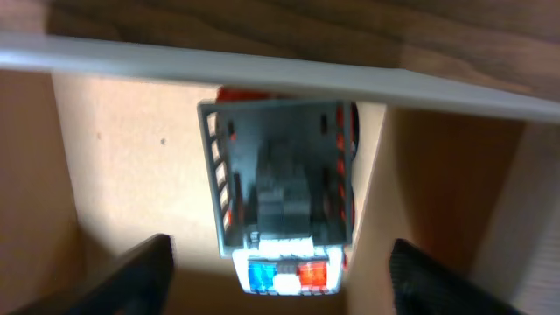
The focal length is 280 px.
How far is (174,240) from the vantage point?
18.2 centimetres

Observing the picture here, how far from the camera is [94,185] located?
17.3cm

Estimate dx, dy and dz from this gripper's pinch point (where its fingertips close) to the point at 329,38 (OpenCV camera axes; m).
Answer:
(0.026, -0.092, 0.044)

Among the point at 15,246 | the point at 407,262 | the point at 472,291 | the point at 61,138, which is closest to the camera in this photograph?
the point at 472,291

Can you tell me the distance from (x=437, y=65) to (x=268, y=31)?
85 mm

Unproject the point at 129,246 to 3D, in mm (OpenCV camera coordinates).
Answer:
(-98, 60, 187)

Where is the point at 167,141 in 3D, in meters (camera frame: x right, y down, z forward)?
(-0.062, -0.009, 0.160)

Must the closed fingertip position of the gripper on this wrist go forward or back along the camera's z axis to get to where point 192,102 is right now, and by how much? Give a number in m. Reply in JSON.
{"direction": "forward", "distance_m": 0.056}

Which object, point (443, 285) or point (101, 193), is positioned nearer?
point (443, 285)

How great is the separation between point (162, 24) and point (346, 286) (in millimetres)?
189

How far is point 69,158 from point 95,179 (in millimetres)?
18

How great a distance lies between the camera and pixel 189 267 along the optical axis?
18.9 cm

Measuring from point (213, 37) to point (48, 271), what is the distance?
0.154 m

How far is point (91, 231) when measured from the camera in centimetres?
18.3

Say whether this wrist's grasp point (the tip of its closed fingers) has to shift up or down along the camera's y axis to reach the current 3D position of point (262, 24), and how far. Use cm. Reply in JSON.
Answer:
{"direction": "up", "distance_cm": 9.9}

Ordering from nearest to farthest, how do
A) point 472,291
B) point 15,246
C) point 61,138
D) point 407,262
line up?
1. point 472,291
2. point 407,262
3. point 15,246
4. point 61,138

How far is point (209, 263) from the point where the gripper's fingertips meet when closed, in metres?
0.109

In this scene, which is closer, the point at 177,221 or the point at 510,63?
the point at 510,63

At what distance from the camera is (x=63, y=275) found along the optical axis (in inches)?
6.56

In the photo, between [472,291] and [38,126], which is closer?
[472,291]

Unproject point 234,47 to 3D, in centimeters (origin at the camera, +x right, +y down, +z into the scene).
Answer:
(-2.1, -5.5, 14.2)

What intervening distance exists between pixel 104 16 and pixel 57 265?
5.50 inches

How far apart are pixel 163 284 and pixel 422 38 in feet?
0.497

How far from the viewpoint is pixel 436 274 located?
0.224 feet

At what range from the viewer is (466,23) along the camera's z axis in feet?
0.435

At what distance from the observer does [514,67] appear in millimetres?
138

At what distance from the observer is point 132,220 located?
0.592 ft
